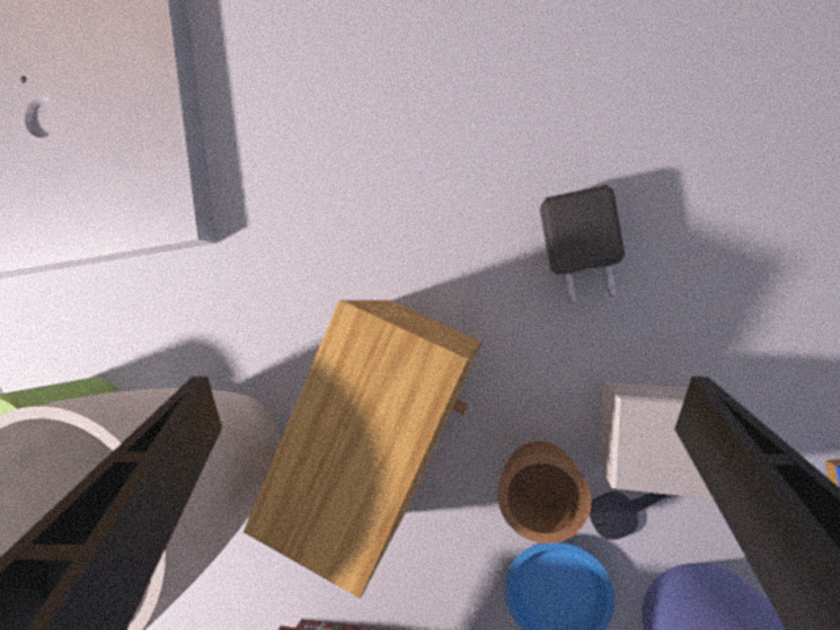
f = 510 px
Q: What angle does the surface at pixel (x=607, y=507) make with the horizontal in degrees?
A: 0
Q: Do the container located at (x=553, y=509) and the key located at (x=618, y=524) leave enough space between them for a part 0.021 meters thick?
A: Nope.
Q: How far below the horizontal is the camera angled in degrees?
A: 79
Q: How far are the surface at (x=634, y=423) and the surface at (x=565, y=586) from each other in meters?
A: 0.107
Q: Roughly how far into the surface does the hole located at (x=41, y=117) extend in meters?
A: 0.005
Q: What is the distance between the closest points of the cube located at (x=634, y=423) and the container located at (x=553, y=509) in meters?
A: 0.009
